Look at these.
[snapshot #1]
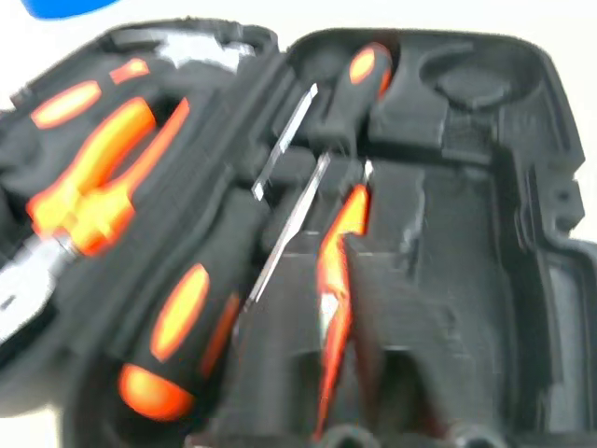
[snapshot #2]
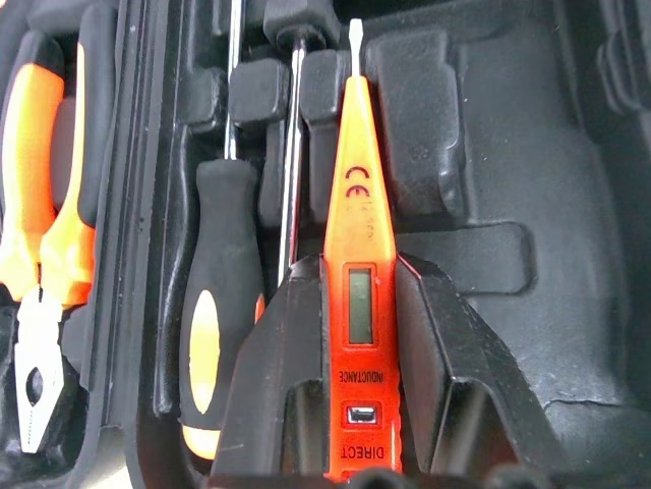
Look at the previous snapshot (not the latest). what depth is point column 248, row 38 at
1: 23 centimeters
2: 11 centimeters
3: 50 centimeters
1
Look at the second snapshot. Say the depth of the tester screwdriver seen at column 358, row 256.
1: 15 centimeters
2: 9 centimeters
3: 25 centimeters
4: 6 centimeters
2
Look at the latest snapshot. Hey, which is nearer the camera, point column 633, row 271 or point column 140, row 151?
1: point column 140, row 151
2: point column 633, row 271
2
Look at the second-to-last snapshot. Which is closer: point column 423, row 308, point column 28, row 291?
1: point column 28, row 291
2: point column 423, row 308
2
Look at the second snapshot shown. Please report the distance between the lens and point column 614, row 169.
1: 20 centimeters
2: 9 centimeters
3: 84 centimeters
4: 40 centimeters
2
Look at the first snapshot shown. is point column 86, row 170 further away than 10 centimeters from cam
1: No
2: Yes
2
